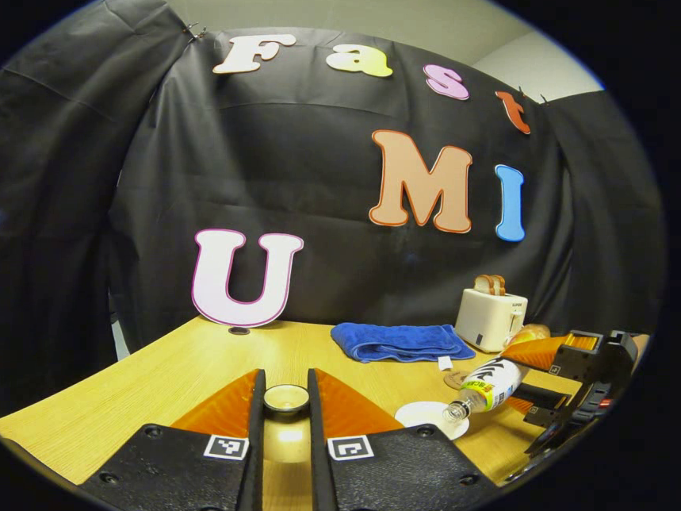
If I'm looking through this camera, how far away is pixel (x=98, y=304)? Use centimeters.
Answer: 45.0 cm.
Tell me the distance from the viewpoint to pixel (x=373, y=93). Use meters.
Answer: 0.680 m.
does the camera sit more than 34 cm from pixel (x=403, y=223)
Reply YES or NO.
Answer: YES.
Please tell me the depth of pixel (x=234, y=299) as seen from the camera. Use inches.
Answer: 26.3 in.
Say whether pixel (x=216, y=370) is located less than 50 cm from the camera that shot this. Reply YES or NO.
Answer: YES.
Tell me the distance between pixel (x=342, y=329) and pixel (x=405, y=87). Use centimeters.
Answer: 89.9 cm.
